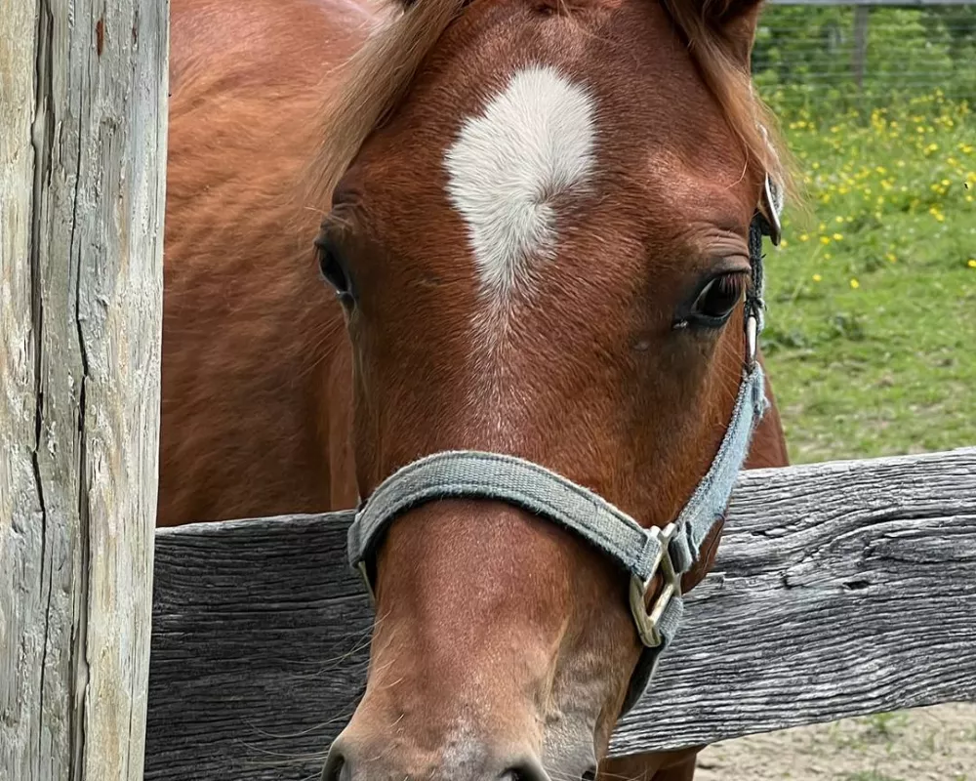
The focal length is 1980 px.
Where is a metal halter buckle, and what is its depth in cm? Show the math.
Pixel: (663, 597)
Opposite edges: (644, 644), (671, 523)
Size in pixels = √((671 - 644)² + (644 - 523)²) = 124 px
Actual size ≈ 6.3 cm
Distance from the camera = focal length · actual size / size in pixels = 1980 · 6.3 / 124 = 100.6 cm
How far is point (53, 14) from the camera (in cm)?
80.9
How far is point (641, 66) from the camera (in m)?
1.03
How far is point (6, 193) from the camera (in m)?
0.80
